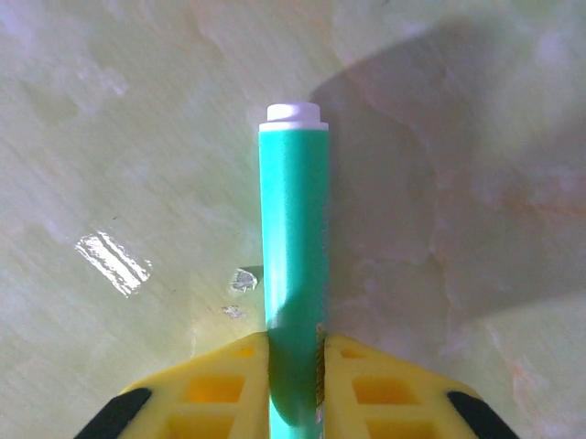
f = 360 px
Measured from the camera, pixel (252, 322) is 0.10 m away.
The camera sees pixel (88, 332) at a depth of 0.09 m.
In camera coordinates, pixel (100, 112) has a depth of 0.08 m.
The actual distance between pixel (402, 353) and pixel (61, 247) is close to 0.09 m.
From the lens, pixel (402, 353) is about 0.10 m away.
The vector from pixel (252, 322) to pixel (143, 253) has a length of 0.03 m.
